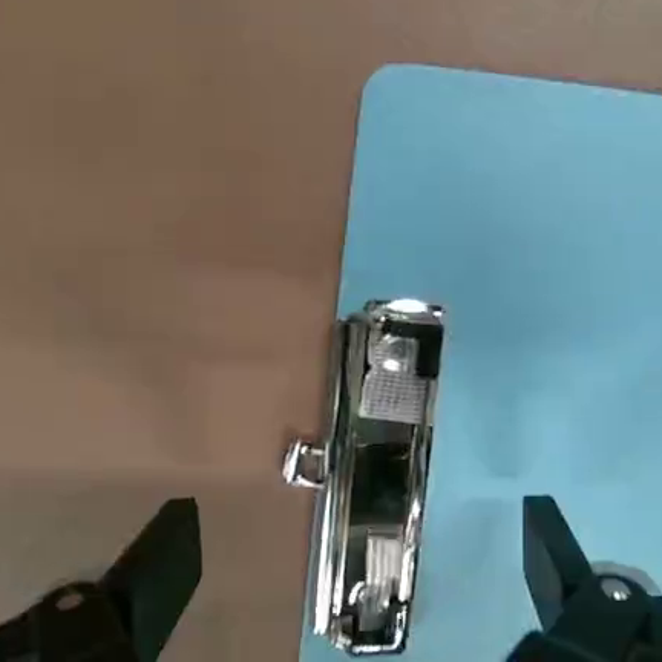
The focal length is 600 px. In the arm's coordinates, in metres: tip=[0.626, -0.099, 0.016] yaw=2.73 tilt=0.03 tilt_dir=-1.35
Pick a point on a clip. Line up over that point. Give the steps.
Clip: pixel (382, 469)
Going straight down, the gripper lands at: (366, 504)
Error right in the picture ≈ 0.005 m
Error up in the picture ≈ 0.010 m
Picture right, in the arm's axes = (cos(yaw), sin(yaw)) = (cos(2.73), sin(2.73)) = (-0.916, 0.400)
Picture up, in the arm's axes = (-sin(yaw), cos(yaw)) = (-0.400, -0.916)
Move = error right × picture right + error up × picture up = 0.005 × (-0.916, 0.400) + 0.010 × (-0.400, -0.916) = (-0.009, -0.007) m
Goal = tip + move = (0.626, -0.099) + (-0.009, -0.007) = (0.617, -0.106) m
Length of the move = √((-0.009)² + (-0.007)²) = 0.011 m
Lined up before the move (within 0.02 m)? 0.011 < 0.02, so yes
